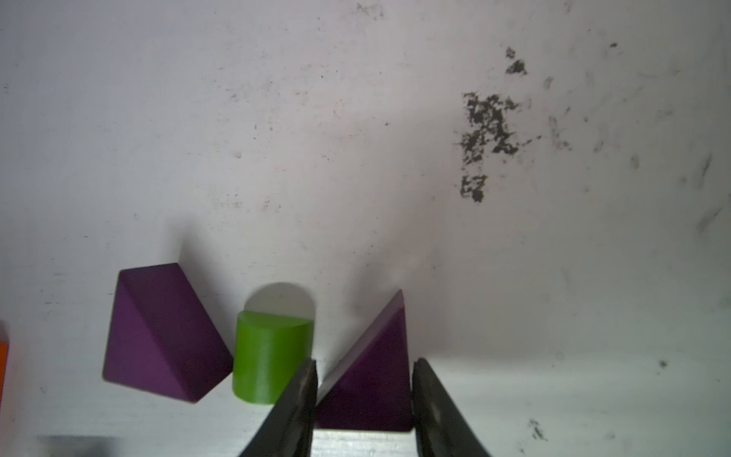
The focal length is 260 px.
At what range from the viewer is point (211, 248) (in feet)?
0.422

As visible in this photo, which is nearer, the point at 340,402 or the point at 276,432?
the point at 276,432

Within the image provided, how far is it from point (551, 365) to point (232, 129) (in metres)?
0.183

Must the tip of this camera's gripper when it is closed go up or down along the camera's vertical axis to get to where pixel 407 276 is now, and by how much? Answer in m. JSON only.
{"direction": "up", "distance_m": 0.029}

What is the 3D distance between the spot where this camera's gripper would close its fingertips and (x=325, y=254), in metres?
0.052

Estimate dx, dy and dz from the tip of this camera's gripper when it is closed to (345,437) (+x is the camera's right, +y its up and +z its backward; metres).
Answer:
(-0.009, -0.042, -0.025)

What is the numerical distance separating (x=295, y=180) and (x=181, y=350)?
8.3 centimetres

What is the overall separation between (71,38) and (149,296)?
0.150 m

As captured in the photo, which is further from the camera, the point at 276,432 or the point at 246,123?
the point at 246,123

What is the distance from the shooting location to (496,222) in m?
0.118

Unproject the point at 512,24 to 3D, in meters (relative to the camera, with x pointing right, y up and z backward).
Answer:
(0.070, 0.089, -0.121)

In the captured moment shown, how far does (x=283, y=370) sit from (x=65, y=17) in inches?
8.53

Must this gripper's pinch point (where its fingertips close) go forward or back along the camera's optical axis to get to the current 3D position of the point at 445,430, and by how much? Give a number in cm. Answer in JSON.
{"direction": "back", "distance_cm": 3.2}

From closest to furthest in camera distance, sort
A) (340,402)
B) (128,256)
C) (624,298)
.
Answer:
(340,402) < (624,298) < (128,256)

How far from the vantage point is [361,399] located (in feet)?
0.294

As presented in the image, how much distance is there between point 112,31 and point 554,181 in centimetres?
24.0

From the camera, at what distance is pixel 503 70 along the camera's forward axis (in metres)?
0.120

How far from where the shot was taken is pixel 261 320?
117 mm

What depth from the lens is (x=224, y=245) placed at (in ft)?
0.420

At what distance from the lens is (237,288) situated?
0.415ft

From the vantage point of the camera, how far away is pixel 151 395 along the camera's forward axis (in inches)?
5.10

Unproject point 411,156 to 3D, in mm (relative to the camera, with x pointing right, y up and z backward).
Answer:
(23, 31, -123)

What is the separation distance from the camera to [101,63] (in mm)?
140

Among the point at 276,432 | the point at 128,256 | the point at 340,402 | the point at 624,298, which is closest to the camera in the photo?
the point at 276,432

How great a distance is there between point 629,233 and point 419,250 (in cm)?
9.1

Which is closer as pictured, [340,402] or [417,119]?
[340,402]

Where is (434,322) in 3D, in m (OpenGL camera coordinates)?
(0.033, -0.041, -0.119)
